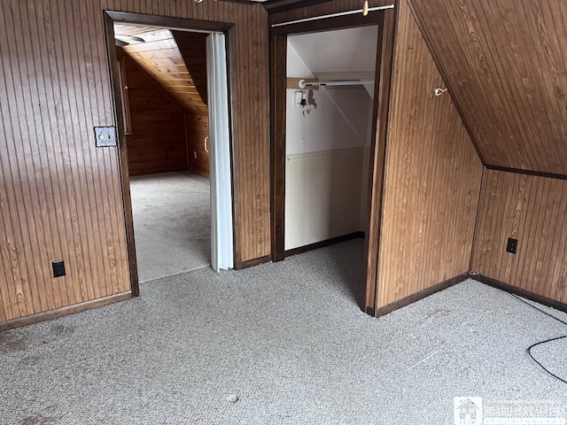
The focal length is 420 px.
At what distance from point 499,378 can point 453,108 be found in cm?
156

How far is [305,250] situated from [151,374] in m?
1.84

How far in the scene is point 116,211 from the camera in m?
2.64

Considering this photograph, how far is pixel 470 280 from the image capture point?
123 inches

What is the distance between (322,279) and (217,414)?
4.83 feet

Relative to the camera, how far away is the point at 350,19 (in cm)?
235

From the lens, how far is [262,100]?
3.09 metres

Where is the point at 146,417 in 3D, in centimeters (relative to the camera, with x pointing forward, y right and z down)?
(179, -59, 88)

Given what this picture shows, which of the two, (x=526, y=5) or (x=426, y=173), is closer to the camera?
(x=526, y=5)

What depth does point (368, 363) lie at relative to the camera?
7.07ft

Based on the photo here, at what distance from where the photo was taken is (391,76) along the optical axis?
222cm

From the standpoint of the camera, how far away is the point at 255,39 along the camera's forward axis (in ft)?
9.65

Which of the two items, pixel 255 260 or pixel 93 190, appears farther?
pixel 255 260

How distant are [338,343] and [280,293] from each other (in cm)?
68

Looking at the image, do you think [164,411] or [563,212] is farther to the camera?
[563,212]

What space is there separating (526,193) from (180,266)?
2560 mm

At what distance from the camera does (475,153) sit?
288cm

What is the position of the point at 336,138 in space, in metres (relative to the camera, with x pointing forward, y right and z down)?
(3.62, 0.46, -0.64)

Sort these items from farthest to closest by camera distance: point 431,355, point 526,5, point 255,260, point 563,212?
point 255,260 → point 563,212 → point 431,355 → point 526,5

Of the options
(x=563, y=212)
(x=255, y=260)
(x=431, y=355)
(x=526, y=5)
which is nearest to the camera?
(x=526, y=5)

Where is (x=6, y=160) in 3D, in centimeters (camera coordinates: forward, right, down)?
(225, -149, -28)

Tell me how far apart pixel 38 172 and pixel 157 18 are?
3.76ft

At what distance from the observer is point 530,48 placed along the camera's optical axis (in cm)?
189
